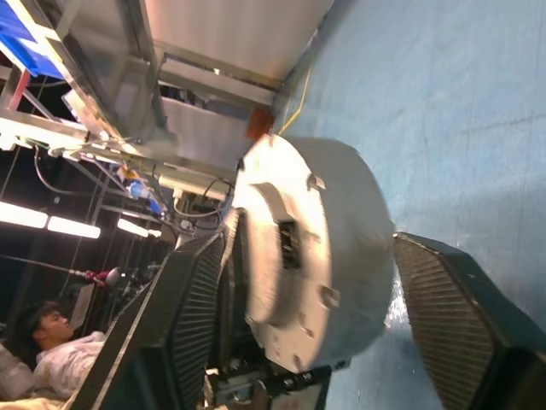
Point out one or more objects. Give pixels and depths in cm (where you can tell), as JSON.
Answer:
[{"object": "person", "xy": [43, 349]}, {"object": "housing", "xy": [316, 256], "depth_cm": 9.2}]

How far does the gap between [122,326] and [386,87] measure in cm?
33.8

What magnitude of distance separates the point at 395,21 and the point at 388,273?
0.349 meters

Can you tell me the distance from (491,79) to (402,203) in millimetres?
97

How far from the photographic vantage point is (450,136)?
0.222 meters

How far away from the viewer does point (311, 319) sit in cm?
9.3

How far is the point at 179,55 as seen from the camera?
40.38 inches

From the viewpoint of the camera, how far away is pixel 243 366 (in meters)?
0.130

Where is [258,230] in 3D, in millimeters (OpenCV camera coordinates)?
(-4, 8, 110)

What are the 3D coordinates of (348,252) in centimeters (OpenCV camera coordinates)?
(2.1, 1.3, 9.2)

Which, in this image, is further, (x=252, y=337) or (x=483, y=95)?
(x=483, y=95)

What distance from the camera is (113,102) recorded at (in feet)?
2.839

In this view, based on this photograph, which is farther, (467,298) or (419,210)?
(419,210)

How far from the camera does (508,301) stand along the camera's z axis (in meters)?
0.067

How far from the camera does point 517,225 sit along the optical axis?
15.6 centimetres

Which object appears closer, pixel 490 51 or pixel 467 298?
pixel 467 298

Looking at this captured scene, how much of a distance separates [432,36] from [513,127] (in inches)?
5.60

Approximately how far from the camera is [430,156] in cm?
23.6
